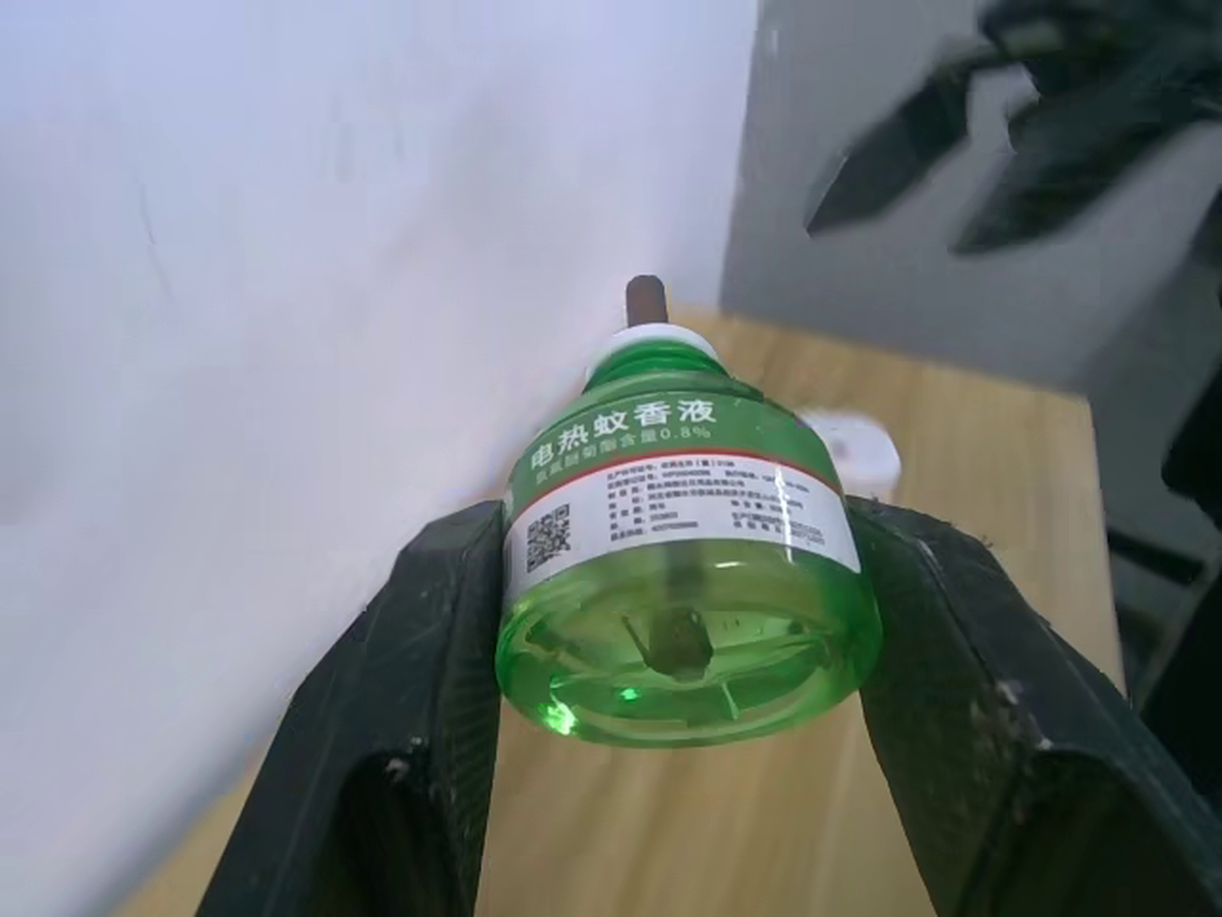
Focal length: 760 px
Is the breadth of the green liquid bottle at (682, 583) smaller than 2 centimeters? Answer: No
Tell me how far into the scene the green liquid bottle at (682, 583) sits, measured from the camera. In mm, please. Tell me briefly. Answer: The green liquid bottle at (682, 583) appears at a camera distance of 71 millimeters.
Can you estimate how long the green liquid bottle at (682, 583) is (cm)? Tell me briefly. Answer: The length of the green liquid bottle at (682, 583) is about 5.6 centimeters.
